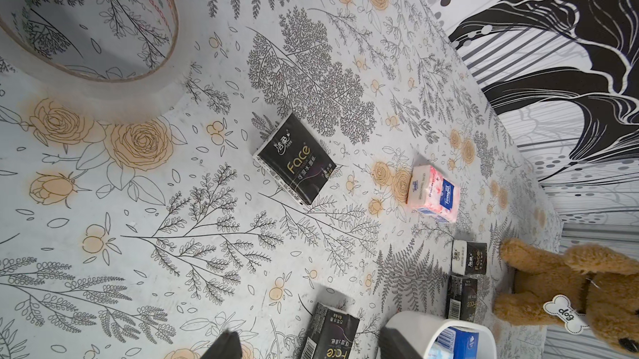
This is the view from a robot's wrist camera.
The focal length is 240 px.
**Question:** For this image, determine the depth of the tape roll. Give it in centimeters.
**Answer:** The tape roll is at a depth of 15.6 cm.

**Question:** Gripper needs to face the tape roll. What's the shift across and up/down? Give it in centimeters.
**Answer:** The horizontal and vertical correction to target the tape roll is 13.4 cm to the left and 10.5 cm up.

